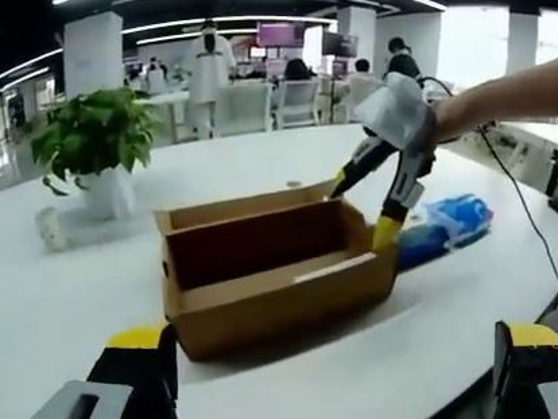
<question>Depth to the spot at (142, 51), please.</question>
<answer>~559.2 centimetres.</answer>
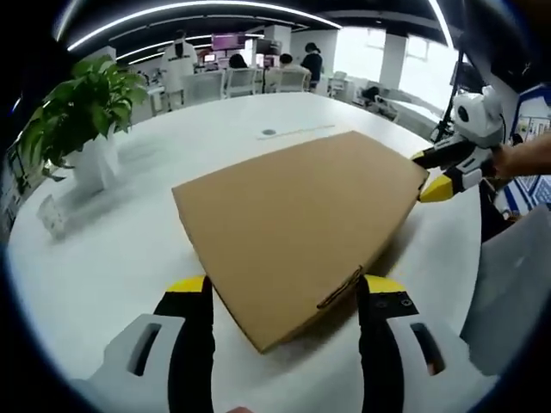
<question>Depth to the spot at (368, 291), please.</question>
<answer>~8.3 centimetres.</answer>
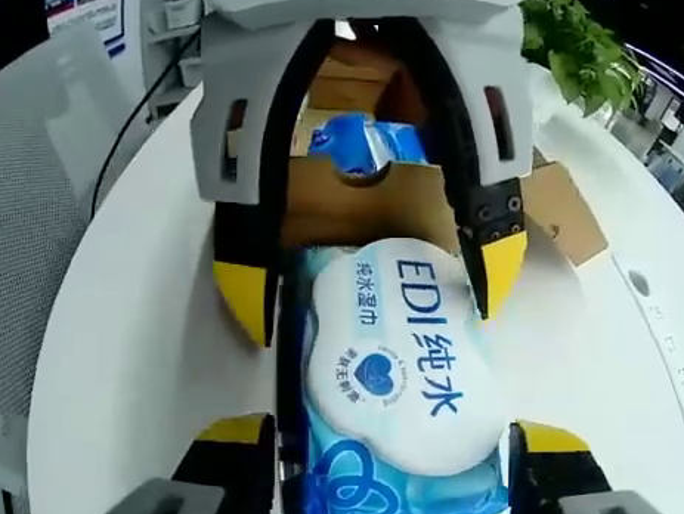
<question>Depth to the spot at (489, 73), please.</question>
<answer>~7.5 centimetres.</answer>
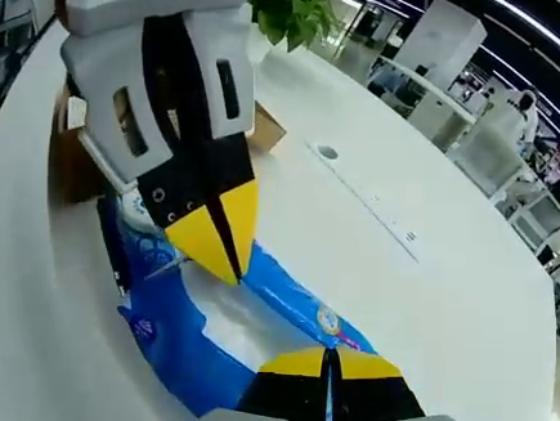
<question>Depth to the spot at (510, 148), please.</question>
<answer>~130.2 centimetres.</answer>
